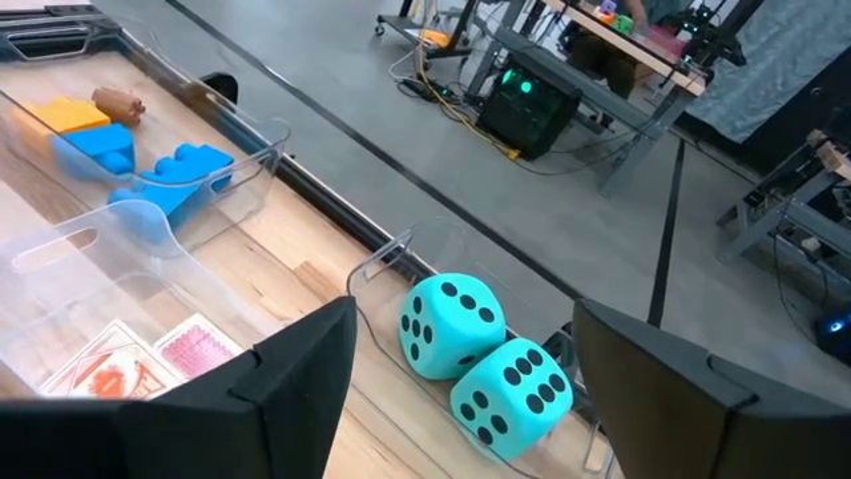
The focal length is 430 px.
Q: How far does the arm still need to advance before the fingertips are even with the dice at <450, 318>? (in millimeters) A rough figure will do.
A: 251 millimetres
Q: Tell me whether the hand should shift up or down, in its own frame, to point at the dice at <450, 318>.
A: down
